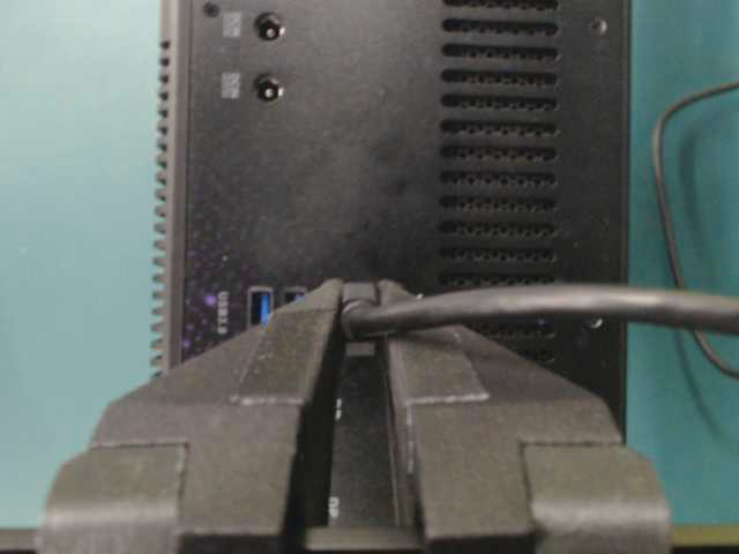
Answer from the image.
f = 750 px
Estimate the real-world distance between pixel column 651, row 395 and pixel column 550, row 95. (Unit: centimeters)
24 cm
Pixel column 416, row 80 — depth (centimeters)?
18 cm
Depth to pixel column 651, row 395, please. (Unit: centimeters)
38 cm
